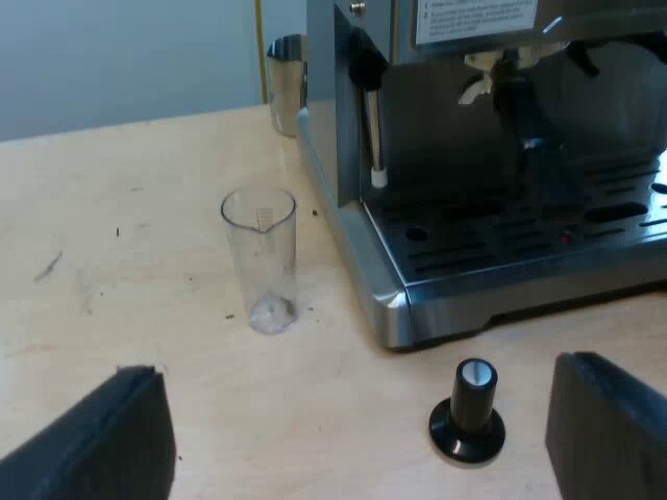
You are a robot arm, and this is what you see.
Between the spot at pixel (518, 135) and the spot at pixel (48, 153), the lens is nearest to the spot at pixel (518, 135).
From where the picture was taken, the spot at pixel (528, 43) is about 354 mm away.
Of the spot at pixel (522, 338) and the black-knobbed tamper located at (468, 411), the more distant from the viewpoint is the spot at pixel (522, 338).
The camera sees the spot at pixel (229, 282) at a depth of 537 mm.
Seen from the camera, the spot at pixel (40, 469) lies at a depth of 81 mm.
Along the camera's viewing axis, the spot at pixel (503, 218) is 510 mm out.
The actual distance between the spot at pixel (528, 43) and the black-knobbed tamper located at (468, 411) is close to 218 mm.
